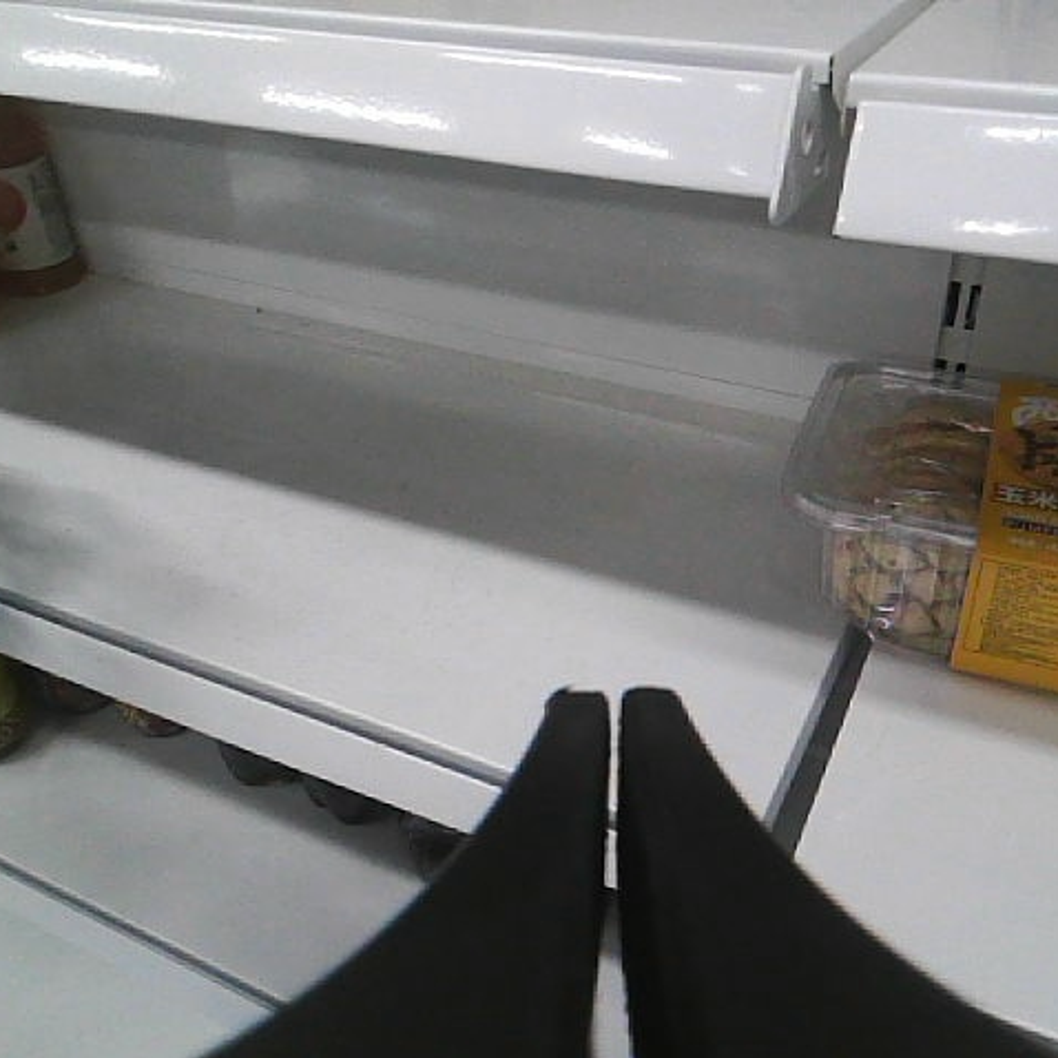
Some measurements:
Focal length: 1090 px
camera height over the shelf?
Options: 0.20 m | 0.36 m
0.36 m
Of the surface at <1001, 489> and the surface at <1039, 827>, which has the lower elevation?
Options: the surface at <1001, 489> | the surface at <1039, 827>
the surface at <1039, 827>
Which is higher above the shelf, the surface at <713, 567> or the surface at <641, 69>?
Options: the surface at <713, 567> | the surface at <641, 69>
the surface at <641, 69>
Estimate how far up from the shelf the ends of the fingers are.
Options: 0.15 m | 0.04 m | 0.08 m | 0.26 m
0.26 m
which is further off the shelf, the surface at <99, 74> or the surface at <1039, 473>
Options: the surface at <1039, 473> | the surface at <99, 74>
the surface at <99, 74>
